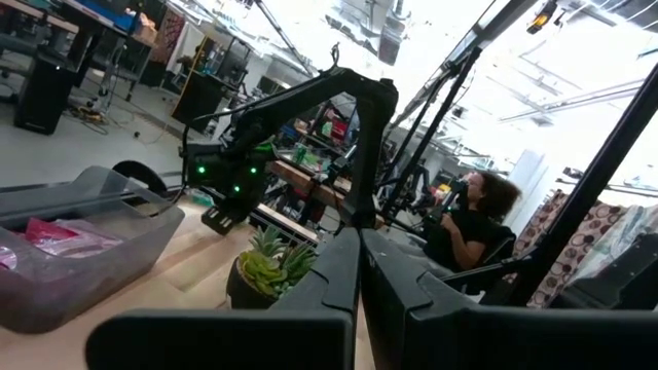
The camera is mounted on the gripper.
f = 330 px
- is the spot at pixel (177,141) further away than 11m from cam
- No.
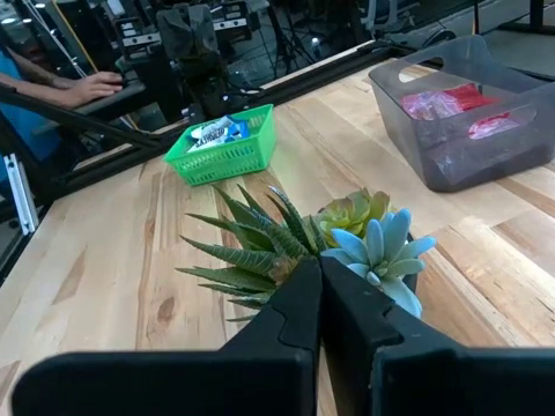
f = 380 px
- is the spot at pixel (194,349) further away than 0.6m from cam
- No.
